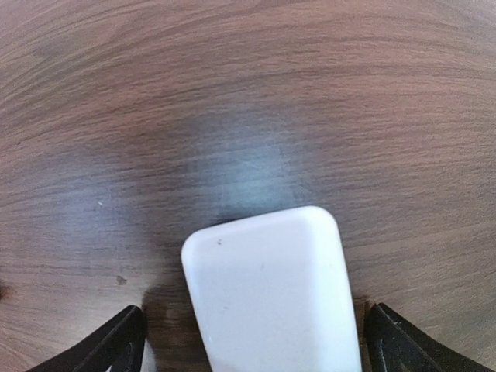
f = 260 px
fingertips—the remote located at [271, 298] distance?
2.5 cm
